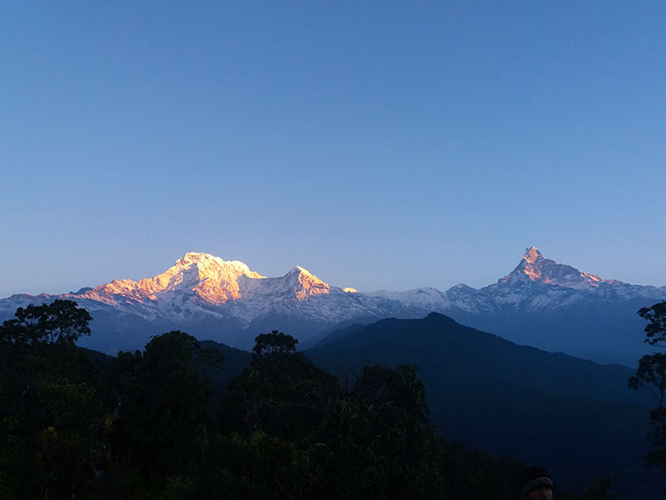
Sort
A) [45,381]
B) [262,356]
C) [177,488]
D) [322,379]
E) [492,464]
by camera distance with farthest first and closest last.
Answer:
[492,464]
[262,356]
[322,379]
[45,381]
[177,488]

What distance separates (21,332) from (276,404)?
38.4 m

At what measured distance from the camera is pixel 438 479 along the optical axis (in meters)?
19.9

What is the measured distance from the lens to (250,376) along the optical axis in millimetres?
34283

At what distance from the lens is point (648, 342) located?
41.7 meters

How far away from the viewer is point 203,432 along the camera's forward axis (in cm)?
2705

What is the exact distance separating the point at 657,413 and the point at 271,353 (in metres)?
38.4

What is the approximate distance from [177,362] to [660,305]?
1727 inches

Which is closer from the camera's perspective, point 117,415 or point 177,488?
point 177,488

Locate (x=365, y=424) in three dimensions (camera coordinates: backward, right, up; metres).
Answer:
(-15.90, 1.34, -7.07)

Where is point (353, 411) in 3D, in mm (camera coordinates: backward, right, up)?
(-16390, 873, -6772)

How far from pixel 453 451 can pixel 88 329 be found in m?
54.4

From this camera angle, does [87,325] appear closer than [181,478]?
No

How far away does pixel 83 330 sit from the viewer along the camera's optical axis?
51.0 metres

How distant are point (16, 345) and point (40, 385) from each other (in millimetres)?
28343

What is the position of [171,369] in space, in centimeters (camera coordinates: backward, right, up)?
(-2822, -1146, -854)

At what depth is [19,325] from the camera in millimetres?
45559

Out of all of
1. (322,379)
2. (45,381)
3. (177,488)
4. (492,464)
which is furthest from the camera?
(492,464)

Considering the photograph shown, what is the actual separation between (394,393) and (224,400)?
19079 mm

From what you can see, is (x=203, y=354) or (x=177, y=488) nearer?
(x=177, y=488)

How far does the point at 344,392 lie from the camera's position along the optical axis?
19584 mm

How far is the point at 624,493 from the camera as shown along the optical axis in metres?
78.5

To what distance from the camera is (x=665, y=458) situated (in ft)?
111
